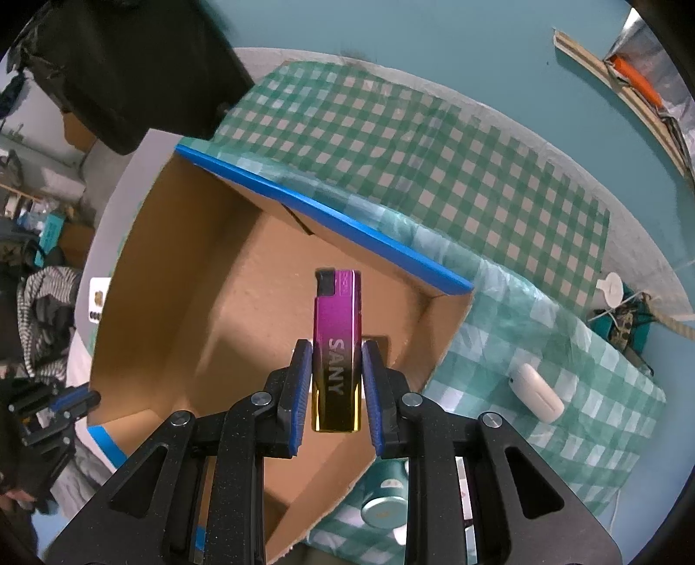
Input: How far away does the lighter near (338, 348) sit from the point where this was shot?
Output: The lighter near (338, 348) lies at roughly 11.0 cm from the camera.
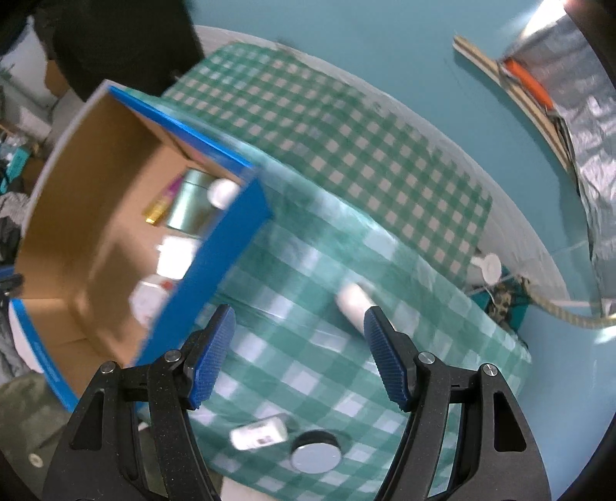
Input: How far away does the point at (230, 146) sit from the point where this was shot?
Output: The point at (230, 146) lies at roughly 25.2 cm from the camera.
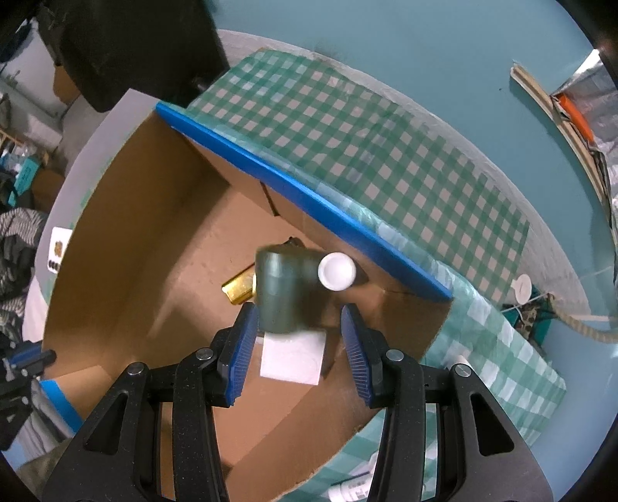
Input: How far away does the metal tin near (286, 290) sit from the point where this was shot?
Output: The metal tin near (286, 290) lies at roughly 16.4 cm from the camera.
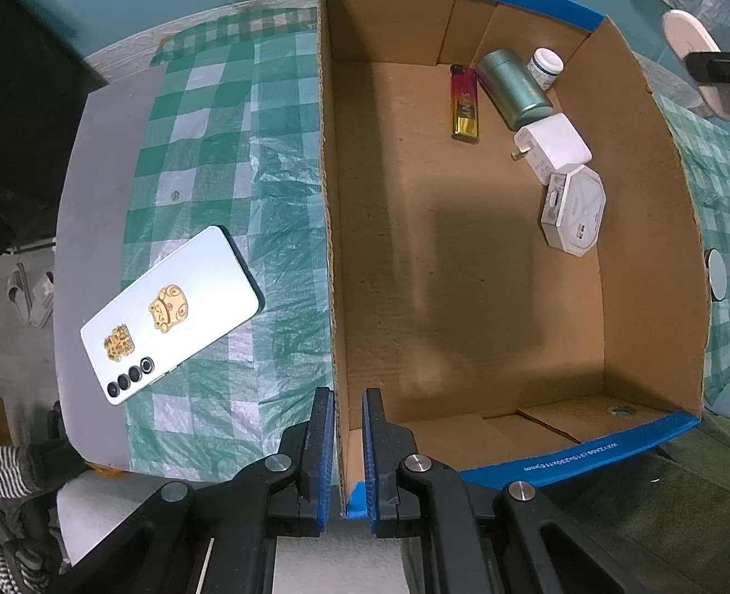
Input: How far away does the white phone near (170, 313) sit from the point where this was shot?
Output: The white phone near (170, 313) lies at roughly 21.8 cm from the camera.
